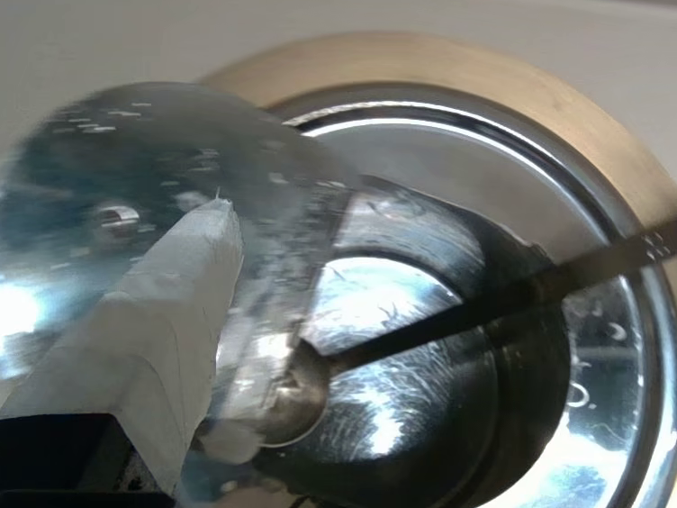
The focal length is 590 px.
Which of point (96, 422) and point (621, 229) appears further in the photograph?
point (621, 229)

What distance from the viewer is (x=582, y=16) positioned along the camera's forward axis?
31.4 cm

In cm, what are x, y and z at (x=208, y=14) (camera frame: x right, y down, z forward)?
(-6.5, -12.2, 30.7)

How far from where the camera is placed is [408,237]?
26.3 centimetres

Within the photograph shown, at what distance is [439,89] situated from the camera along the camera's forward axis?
0.282 metres

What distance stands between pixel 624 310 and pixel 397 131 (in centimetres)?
13.4

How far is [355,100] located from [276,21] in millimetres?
68

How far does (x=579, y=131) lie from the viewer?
0.916 feet

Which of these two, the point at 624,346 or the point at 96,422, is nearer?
the point at 96,422

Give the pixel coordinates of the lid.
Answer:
(95, 179)

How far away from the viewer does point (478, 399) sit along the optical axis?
0.246 metres

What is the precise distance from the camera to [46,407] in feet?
0.265

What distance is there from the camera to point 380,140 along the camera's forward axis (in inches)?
10.90

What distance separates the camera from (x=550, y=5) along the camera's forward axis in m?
0.315

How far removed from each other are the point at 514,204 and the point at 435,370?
3.44 inches

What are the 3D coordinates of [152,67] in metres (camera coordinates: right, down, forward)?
(-0.090, -0.092, 0.299)

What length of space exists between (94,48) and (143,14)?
29 millimetres
